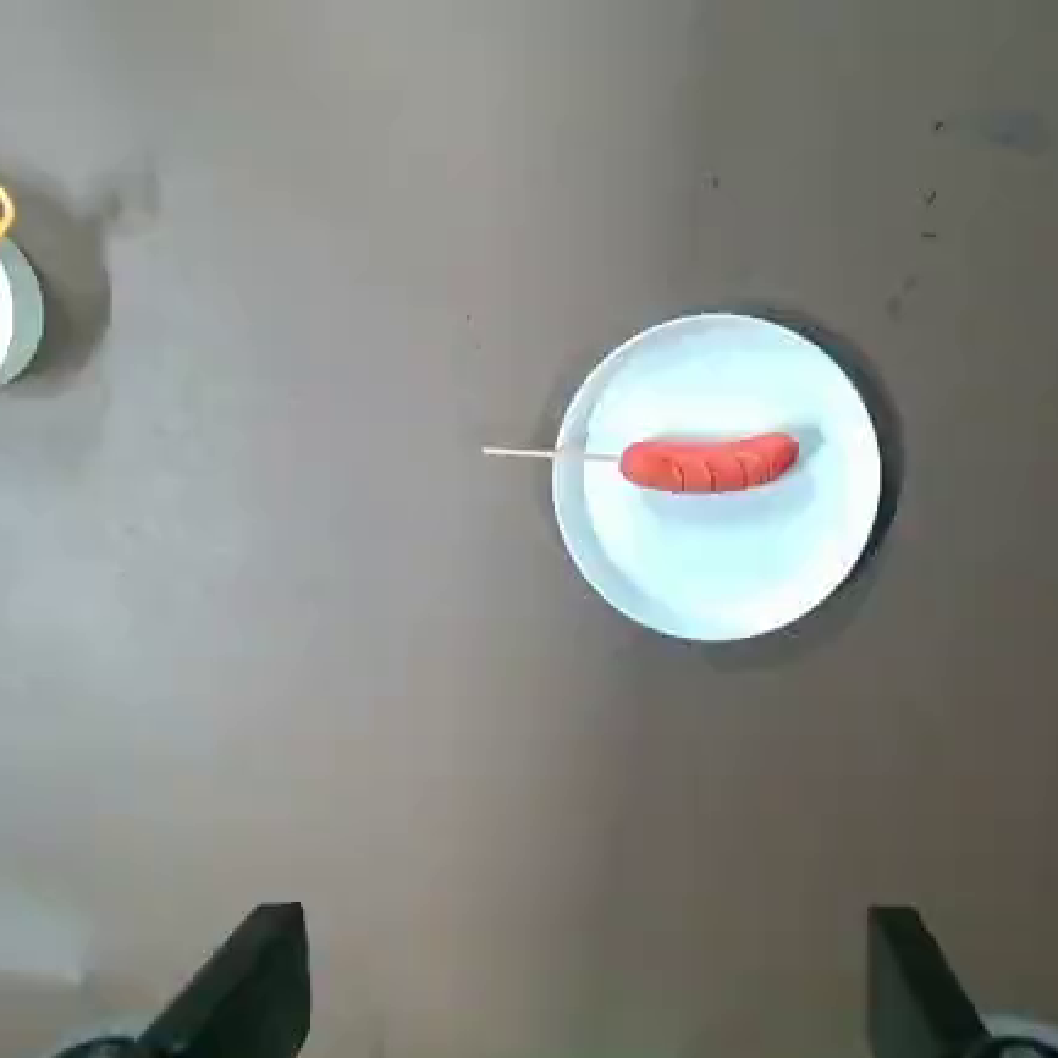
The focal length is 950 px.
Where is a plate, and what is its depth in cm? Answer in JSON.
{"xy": [714, 570], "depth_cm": 55.9}
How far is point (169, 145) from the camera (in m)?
0.518
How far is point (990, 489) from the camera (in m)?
0.545
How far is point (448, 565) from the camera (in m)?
0.567
